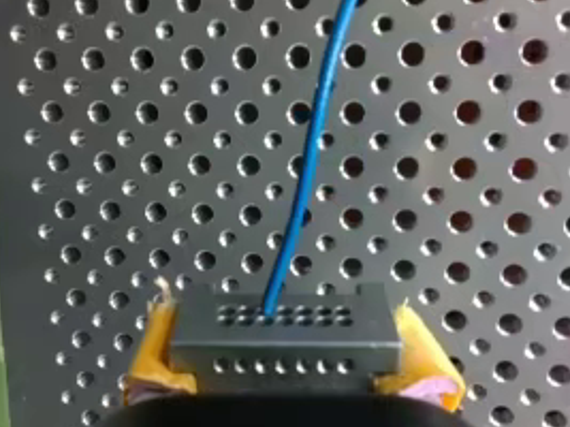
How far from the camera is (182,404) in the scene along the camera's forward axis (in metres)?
0.087

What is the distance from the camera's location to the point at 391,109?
0.768 ft

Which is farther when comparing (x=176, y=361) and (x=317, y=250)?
(x=317, y=250)

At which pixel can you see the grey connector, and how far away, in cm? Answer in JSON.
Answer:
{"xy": [287, 336], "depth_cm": 10.9}

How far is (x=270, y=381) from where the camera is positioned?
111mm

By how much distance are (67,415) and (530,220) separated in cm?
22.1

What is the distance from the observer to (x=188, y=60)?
246mm

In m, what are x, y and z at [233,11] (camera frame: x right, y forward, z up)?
(-0.019, 0.235, 0.073)

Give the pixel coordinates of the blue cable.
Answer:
(306, 165)

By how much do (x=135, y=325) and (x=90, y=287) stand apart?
0.084 ft

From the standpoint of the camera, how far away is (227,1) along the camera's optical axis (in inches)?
9.23

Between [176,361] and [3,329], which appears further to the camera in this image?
[3,329]

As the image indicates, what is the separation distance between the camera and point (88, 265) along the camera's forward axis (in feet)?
0.898

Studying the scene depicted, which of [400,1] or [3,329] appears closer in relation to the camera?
[400,1]

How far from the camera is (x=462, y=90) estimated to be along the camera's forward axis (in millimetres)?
228

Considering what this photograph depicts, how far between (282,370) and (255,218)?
0.153 meters

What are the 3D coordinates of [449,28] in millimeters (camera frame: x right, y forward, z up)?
(57, 227, 64)

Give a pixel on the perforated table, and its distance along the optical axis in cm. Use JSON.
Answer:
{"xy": [568, 176], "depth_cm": 22.9}

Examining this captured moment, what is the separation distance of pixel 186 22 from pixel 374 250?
11.1 centimetres

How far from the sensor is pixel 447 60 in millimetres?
226
